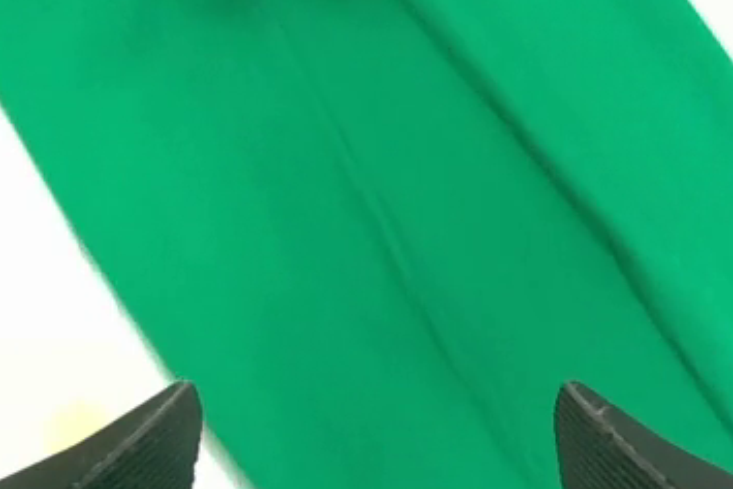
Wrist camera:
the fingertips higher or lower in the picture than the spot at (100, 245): Lower.
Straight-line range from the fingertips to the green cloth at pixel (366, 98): 192 millimeters.
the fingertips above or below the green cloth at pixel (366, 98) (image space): Below.
